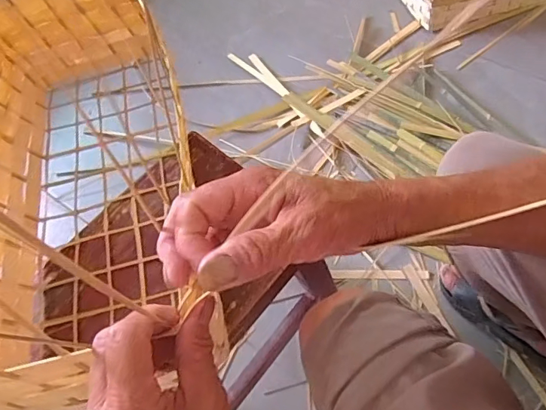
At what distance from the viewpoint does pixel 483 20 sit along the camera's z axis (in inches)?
40.28

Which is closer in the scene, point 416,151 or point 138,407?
point 138,407

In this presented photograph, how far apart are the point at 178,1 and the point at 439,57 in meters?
0.778

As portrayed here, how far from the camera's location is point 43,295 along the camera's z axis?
1.687 ft

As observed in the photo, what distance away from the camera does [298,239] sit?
25.1 centimetres

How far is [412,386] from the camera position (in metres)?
0.342

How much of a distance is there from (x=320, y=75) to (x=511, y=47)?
46.3 cm

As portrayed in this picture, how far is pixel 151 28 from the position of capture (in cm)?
59.7

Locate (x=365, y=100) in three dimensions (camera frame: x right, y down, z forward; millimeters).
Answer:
(207, -233, 954)

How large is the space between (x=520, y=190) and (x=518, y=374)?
1.863 ft

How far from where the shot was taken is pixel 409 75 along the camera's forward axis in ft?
3.213

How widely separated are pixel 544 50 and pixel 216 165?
2.912ft

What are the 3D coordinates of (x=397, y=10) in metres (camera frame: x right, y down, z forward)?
(0.333, -0.522, 1.113)

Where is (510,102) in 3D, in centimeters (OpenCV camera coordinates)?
(53.2, -23.0, 92.8)

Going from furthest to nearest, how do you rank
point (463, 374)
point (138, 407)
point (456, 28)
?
point (456, 28) > point (463, 374) > point (138, 407)

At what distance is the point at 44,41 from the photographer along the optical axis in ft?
1.920

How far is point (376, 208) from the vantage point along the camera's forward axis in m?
0.275

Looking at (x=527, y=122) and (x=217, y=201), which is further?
(x=527, y=122)

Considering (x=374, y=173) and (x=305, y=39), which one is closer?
(x=374, y=173)

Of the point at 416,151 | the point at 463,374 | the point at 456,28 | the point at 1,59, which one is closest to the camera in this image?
the point at 463,374

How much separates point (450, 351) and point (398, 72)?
2.502 ft

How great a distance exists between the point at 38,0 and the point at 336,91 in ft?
2.072

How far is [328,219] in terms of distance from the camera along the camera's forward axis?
0.854 ft
